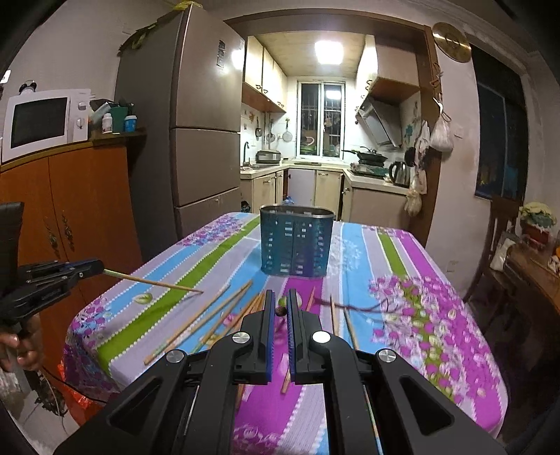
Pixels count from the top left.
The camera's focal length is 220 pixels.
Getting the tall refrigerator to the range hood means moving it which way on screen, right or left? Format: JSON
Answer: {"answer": "right"}
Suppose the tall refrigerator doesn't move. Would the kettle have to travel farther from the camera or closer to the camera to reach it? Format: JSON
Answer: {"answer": "closer"}
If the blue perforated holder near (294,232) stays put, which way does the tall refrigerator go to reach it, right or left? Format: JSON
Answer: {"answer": "right"}
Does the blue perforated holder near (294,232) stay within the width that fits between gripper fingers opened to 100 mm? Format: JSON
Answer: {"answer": false}
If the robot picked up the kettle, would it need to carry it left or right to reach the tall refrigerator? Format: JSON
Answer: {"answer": "left"}
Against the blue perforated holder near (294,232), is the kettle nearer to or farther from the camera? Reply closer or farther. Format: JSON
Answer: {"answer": "farther"}
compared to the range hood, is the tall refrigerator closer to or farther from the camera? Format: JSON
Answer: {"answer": "closer"}
